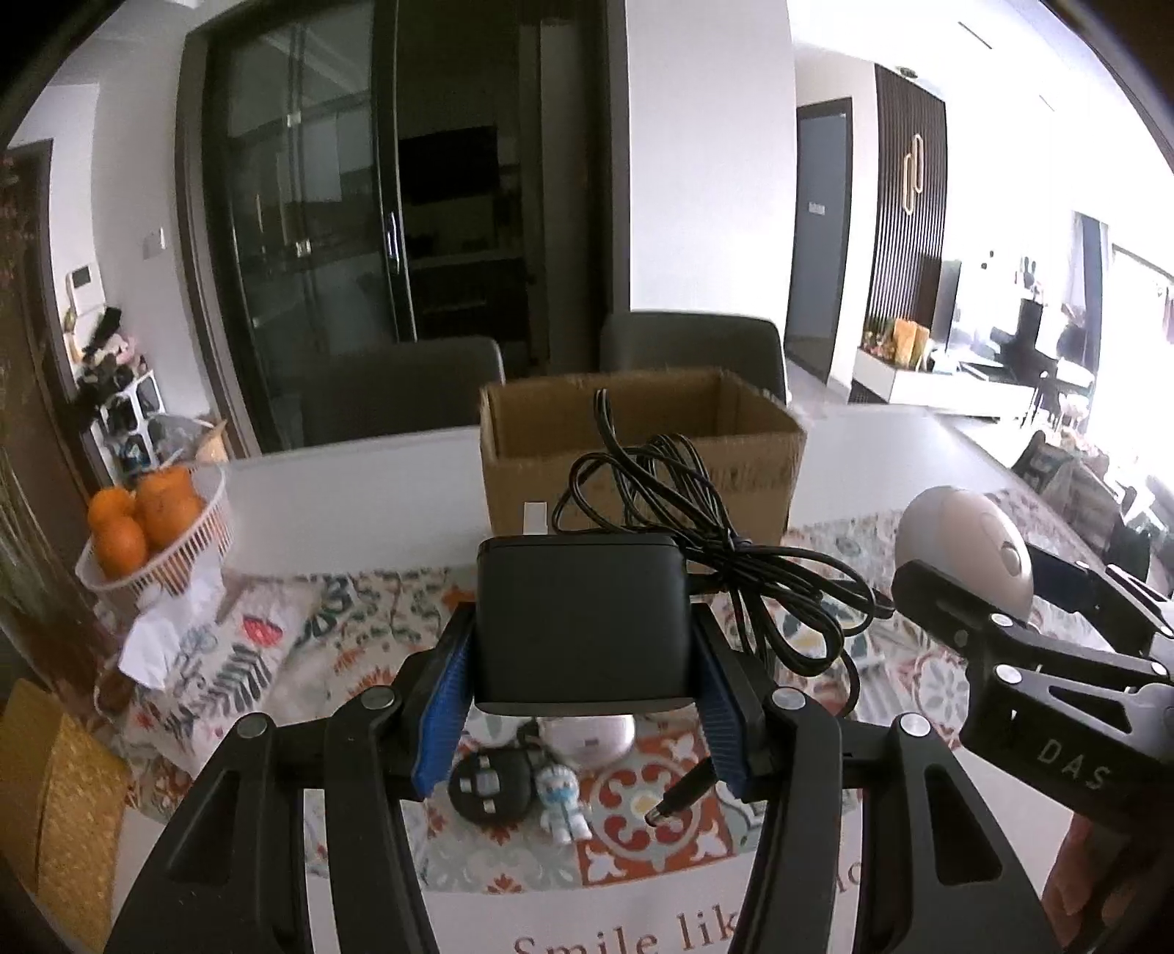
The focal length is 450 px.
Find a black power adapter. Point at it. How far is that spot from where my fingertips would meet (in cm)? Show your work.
Where the fingertips would meet: at (581, 617), depth ≈ 13.1 cm
Black power adapter: at (580, 617), depth ≈ 10.1 cm
Forward = object depth - fingertip depth = 10.1 - 13.1 = -3.0 cm
Right of the fingertips ≈ 0.0 cm
Down from the fingertips ≈ -0.8 cm
Total distance = √(forward² + right² + down²) = √((-3.0)² + 0.0² + (-0.8)²) = 3.1 cm
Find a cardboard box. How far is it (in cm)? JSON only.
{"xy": [540, 422], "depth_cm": 40.2}
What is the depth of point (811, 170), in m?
2.519
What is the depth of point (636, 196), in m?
1.150
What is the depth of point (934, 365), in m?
2.060
